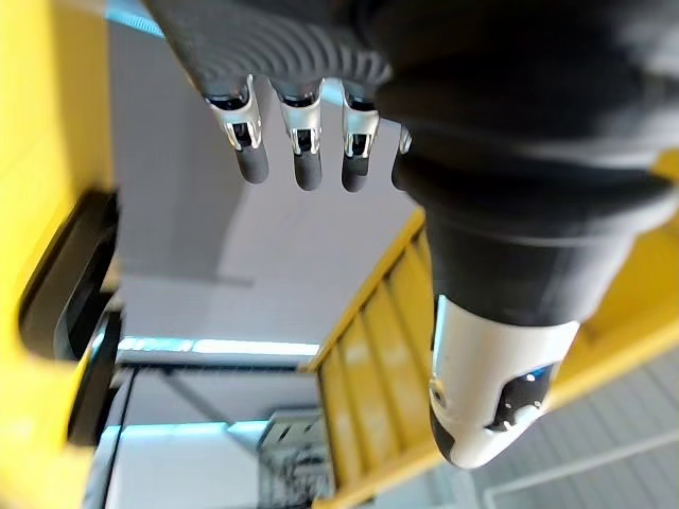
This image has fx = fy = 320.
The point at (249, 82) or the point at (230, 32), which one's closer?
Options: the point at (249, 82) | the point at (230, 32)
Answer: the point at (230, 32)
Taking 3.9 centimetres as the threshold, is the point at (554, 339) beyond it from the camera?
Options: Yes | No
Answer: Yes
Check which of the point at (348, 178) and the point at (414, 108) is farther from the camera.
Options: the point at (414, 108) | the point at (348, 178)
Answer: the point at (348, 178)
